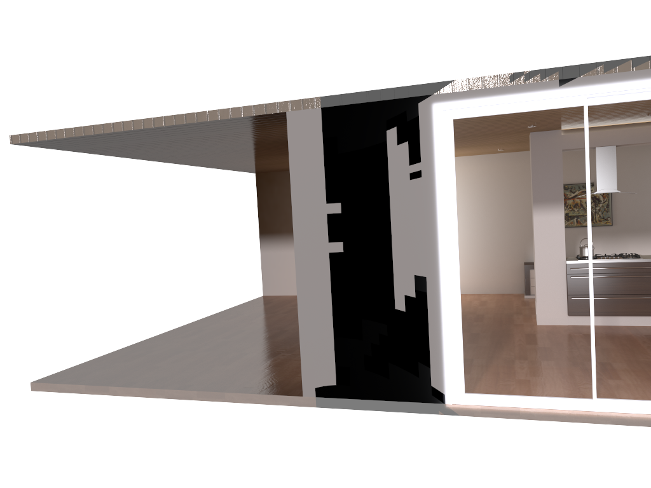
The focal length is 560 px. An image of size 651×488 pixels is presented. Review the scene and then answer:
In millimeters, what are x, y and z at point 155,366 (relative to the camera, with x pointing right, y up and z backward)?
(-2064, -1486, -6844)

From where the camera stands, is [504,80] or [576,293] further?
[576,293]

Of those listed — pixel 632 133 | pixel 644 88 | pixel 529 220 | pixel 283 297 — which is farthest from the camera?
pixel 283 297

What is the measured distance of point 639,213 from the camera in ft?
33.1

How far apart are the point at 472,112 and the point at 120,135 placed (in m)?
3.68

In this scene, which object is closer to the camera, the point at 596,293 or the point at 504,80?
the point at 504,80

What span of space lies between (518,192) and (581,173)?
3.72 feet

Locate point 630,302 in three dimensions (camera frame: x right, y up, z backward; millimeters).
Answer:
(4062, -774, -7497)

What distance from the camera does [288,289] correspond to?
12292 millimetres

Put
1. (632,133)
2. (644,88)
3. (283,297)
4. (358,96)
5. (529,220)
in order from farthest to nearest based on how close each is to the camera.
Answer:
(283,297)
(529,220)
(632,133)
(358,96)
(644,88)

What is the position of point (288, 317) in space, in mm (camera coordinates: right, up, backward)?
(-626, -1257, -9648)

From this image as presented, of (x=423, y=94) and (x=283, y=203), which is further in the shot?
(x=283, y=203)

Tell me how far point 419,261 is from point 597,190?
4.05 meters

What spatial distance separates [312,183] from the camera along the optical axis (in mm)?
5215

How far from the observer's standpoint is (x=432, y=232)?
16.1 ft

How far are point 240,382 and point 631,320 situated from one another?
5.29 m

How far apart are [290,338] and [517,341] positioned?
3.05 m

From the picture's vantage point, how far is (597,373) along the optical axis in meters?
5.59

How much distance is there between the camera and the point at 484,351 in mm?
6674

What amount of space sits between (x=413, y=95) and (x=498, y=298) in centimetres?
646

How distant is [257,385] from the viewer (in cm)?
583

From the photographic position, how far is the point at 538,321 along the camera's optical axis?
26.1 feet

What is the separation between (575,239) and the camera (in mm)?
10437
